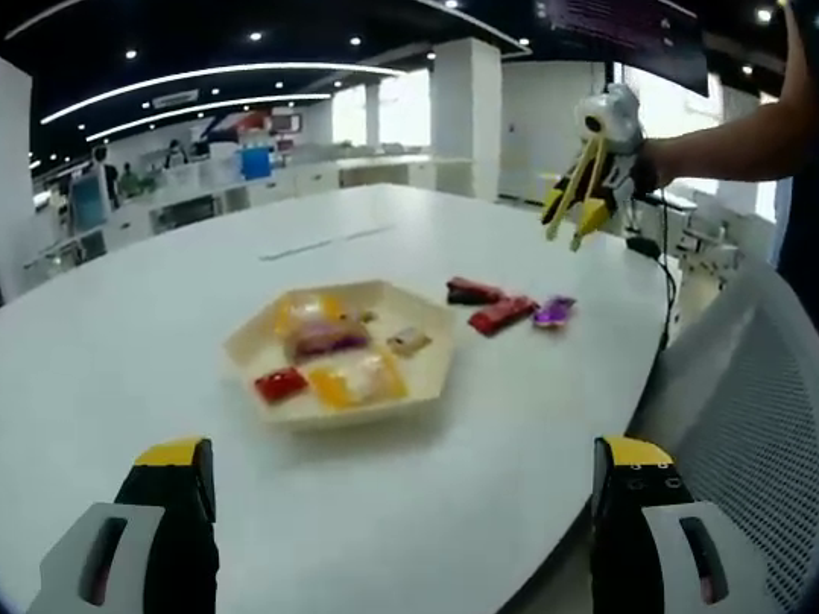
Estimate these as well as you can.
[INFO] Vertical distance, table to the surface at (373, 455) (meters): 0.00
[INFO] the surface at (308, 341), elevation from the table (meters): 0.02
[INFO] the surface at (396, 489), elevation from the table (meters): 0.00
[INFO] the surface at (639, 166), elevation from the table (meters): 0.20
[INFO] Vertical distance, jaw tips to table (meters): 0.09
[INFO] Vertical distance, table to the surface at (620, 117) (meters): 0.25
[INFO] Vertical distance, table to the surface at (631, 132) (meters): 0.24
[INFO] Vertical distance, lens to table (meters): 0.19
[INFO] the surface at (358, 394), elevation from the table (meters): 0.02
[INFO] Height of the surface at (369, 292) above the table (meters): 0.02
